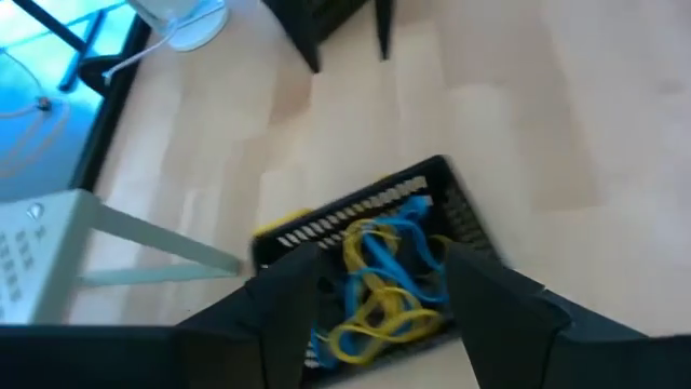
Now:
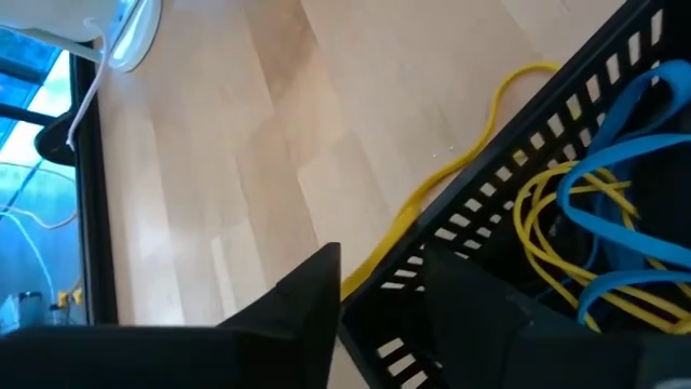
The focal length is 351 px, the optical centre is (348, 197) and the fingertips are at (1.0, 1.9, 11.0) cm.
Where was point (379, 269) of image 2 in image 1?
[278, 229]
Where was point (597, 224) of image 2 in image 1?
[376, 248]
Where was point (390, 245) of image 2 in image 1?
[288, 220]
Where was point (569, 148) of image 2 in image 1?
[383, 214]
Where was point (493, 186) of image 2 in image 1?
[345, 215]
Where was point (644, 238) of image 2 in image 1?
[389, 259]
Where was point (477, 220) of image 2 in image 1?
[334, 229]
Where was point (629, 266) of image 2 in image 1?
[381, 269]
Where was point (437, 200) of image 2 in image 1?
[318, 209]
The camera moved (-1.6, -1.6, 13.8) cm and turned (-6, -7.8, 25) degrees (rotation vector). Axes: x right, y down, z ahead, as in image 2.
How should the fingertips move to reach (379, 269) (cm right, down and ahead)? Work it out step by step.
In image 1: (278, 229)
Lens distortion: small
With the camera's turn undone = (278, 229) rotated by (6, 7.8, -25) degrees = (337, 209)
Shift in y = 209 - 269 = -60 px
Pixels from centre = 209 - 197 = 12 px
Depth = (focal length × move down - pixels from centre × move ahead) / shift = (351 × (-1.6) - 12 × 13.8) / (-60) = (-561.6 - 165.6) / (-60) = -727.2 / (-60) = 12.1 cm
Right of the camera = (x - centre x) × depth / focal length = (379 - 348) × 12.1 / 351 = 1.1 cm
Down from the camera = (y - centre y) × depth / focal length = (269 - 197) × 12.1 / 351 = 2.5 cm
From the fingertips = (right, down, depth) - fingertips = (1.1, 2.5, 12.1) - (1.0, 1.9, 11.0) = (0.1, 0.6, 1.1) cm
Would closing now pinch that exact spot? maybe
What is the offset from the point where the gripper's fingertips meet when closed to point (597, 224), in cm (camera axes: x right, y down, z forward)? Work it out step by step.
In image 1: (376, 248)
Lens distortion: small
With the camera's turn undone = (376, 248) rotated by (6, 7.8, -25) degrees = (435, 186)
Shift in x = 435 - 597 = -162 px
Pixels from centre = 435 - 348 = 87 px
Depth = (focal length × move right - pixels from centre × move ahead) / shift = (351 × (-1.6) - 87 × 13.8) / (-162) = (-561.6 - 1200.6) / (-162) = -1762.2 / (-162) = 10.9 cm
Right of the camera = (x - centre x) × depth / focal length = (597 - 348) × 10.9 / 351 = 7.7 cm
Down from the camera = (y - centre y) × depth / focal length = (224 - 197) × 10.9 / 351 = 0.8 cm
From the fingertips = (right, down, depth) - fingertips = (7.7, 0.8, 10.9) - (1.0, 1.9, 11.0) = (6.7, -1.1, -0.1) cm
Would closing now pinch that exact spot? no
